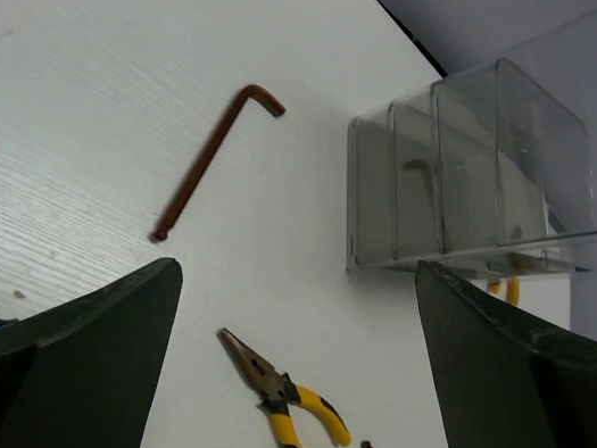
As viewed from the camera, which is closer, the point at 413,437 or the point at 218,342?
the point at 218,342

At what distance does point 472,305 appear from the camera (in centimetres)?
9.8

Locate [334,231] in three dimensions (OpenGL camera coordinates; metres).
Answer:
(0.037, -0.007, -0.451)

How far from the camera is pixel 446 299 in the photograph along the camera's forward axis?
0.375ft

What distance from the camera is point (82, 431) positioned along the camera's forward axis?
0.299 feet

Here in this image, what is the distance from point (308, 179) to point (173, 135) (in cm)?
14.1

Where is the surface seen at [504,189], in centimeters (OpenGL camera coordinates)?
(15.9, 2.7, -33.8)

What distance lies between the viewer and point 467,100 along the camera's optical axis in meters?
0.377

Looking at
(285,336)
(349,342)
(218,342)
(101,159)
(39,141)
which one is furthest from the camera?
(349,342)

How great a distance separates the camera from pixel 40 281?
0.279 meters

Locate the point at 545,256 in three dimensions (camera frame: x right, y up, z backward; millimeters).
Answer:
(220, -29, -389)

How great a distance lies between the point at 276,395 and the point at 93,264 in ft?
0.574

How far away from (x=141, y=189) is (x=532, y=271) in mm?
388

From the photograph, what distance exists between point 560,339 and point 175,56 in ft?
1.177

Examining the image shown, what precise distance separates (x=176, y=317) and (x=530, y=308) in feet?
2.018

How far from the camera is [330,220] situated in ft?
1.476

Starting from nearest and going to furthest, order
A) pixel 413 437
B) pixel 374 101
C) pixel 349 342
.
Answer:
pixel 349 342
pixel 413 437
pixel 374 101

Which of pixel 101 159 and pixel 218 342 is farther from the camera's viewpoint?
pixel 218 342

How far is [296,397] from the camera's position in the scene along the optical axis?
0.374m

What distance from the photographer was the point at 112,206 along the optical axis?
314 millimetres

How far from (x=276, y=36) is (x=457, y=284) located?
0.390m

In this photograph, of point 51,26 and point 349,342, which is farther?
point 349,342

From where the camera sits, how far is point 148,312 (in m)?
0.124
